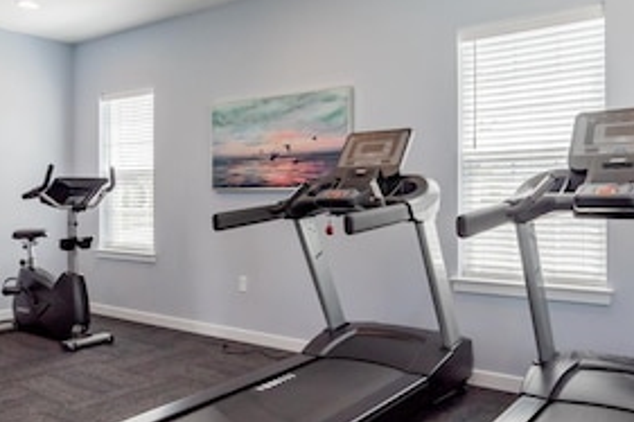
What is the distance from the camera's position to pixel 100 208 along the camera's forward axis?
5.95m

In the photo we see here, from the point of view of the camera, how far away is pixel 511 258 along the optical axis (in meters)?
3.45

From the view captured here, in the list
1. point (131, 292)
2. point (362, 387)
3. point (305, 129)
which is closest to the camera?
point (362, 387)

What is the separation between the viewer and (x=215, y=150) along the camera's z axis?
4.90 m

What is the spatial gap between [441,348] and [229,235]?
7.25ft

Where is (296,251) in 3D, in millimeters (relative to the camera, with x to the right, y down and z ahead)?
(-131, 299, 4397)

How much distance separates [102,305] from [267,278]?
2.22 meters

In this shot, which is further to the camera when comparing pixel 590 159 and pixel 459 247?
pixel 459 247

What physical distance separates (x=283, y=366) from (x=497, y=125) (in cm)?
190

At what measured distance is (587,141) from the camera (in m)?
2.51

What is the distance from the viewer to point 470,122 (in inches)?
139

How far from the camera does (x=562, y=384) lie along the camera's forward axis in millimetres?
2653

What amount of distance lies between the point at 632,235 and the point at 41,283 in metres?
4.48

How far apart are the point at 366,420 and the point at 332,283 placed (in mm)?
1269

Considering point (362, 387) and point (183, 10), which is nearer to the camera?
point (362, 387)

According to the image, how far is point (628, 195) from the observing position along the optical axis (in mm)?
2157

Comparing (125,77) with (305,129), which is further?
(125,77)

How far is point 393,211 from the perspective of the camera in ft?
9.27

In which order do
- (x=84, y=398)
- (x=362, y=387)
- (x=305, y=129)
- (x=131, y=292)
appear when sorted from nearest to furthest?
(x=362, y=387), (x=84, y=398), (x=305, y=129), (x=131, y=292)

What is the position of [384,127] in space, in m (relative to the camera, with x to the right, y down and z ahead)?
(0.48, -0.57, 3.89)

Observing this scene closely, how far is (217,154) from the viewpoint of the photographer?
4.88m

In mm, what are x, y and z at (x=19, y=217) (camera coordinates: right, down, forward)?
(-2870, 54, 5866)

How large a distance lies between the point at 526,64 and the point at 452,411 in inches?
79.9
